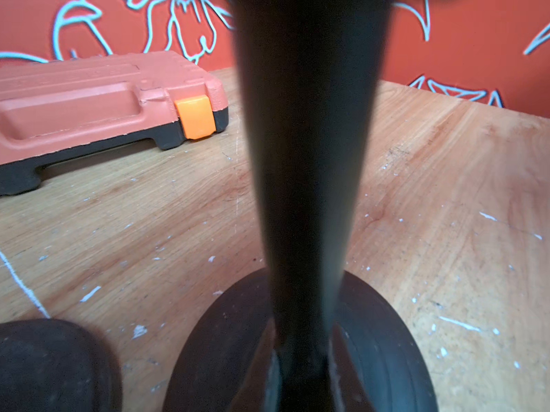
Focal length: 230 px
Find the gripper displacement, left-right and up-down in the camera view, that aligns it with the thin black metal pole. In millimetres, please. Tell me briefly. -> Adjust 2 mm left and 89 mm up.
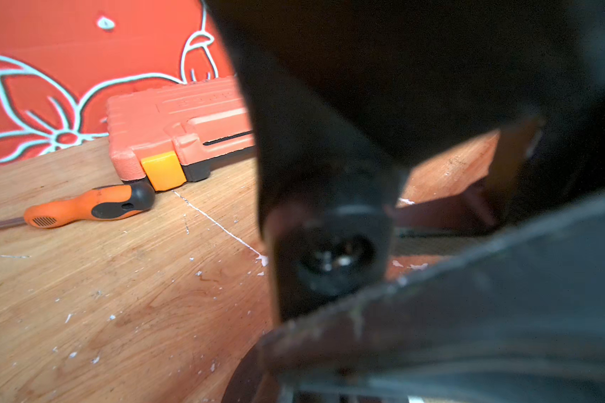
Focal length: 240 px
Find the gripper displacement, left-right and up-down in the camera view, that aligns it with the orange tool case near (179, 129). In millimetres, please. Tell me briefly. -> Adjust 163 mm left and 36 mm up.
